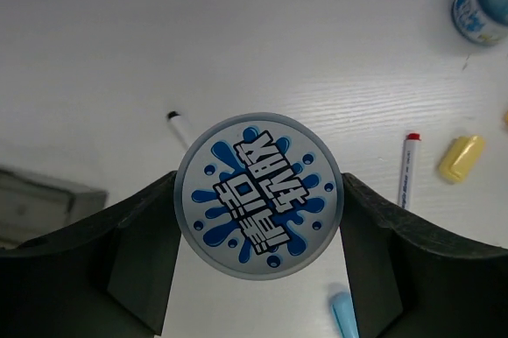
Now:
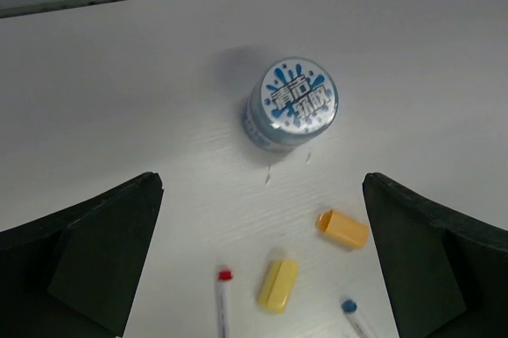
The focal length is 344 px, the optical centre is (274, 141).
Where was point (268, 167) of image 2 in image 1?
[467, 56]
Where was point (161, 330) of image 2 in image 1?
[354, 168]
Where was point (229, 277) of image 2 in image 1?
[418, 138]
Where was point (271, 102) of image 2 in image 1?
out of view
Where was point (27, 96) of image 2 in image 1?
out of view
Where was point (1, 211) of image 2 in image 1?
[253, 48]
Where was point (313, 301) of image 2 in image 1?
[488, 184]
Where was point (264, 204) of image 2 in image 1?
[458, 88]
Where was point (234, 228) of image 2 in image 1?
[427, 102]
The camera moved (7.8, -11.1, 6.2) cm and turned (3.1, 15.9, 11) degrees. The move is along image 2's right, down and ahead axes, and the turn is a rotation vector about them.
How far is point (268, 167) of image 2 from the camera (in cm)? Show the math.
In image 1: (467, 56)
Lens distortion: small
With the camera's turn undone = (467, 56) rotated by (-3.1, -15.9, -11) degrees = (340, 60)
Parallax in y = 60 - 167 = -107 px
Pixels from centre = 60 - 141 = -81 px
Depth = (focal length * move down - pixels from centre * move ahead) / parallax = (344 * (-11.1) - (-81) * 6.2) / (-107) = (-3818.4 - (-502.2)) / (-107) = -3316.2 / (-107) = 31.0 cm
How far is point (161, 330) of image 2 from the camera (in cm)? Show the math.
In image 1: (354, 168)
Lens distortion: small
With the camera's turn undone = (354, 168) rotated by (-3.1, -15.9, -11) degrees = (263, 179)
Parallax in y = 179 - 330 = -151 px
Pixels from centre = 179 - 141 = 38 px
Depth = (focal length * move down - pixels from centre * move ahead) / parallax = (344 * (-11.1) - 38 * 6.2) / (-151) = (-3818.4 - 235.6) / (-151) = -4054 / (-151) = 26.8 cm
